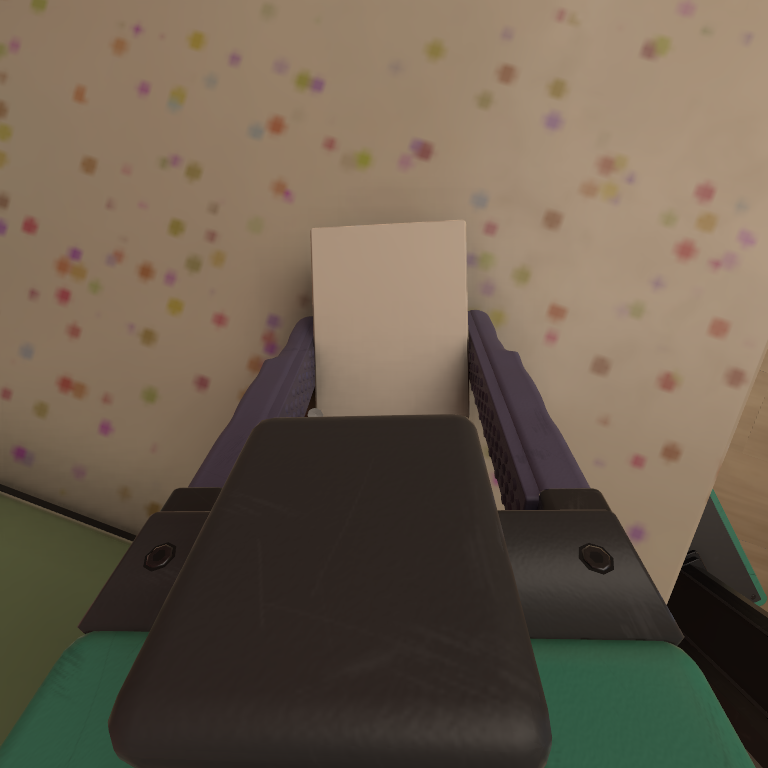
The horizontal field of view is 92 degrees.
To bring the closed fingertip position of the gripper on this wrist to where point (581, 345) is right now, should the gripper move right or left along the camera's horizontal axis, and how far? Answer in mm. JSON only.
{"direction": "right", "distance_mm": 90}

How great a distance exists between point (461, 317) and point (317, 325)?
5.5cm

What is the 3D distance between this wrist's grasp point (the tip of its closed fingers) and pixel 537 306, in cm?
7.1

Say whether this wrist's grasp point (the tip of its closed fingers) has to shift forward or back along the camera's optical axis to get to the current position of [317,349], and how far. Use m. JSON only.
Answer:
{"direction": "back", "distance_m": 0.023}

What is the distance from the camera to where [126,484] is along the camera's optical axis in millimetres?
195

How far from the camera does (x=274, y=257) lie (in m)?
0.185

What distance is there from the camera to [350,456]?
0.045 m

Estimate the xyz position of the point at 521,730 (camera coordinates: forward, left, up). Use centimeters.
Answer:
(2.4, -0.9, -2.2)

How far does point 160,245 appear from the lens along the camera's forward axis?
189mm

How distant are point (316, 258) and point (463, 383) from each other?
74 millimetres

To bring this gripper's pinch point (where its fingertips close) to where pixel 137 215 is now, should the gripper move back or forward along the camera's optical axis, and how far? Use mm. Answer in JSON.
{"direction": "forward", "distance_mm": 23}

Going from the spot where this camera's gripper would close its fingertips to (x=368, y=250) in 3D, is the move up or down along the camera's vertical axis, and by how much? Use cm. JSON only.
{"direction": "up", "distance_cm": 2.7}

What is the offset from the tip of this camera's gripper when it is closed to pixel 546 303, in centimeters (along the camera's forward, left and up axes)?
(1.0, -7.4, 1.4)

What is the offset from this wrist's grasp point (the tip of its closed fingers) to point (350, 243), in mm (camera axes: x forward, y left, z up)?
(-25, 16, 30)

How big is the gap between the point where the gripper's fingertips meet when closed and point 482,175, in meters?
0.087

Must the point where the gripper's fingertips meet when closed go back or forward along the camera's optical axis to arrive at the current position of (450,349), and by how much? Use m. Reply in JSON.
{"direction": "back", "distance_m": 0.027}

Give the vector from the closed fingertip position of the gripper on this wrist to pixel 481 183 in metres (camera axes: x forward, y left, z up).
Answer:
(0.010, -0.043, 0.071)

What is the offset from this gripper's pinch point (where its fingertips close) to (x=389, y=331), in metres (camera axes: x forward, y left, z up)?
(-0.025, 0.002, -0.004)

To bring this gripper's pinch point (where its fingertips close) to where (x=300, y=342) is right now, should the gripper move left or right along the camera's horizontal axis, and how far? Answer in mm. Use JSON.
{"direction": "left", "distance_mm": 36}

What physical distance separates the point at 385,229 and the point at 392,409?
68mm
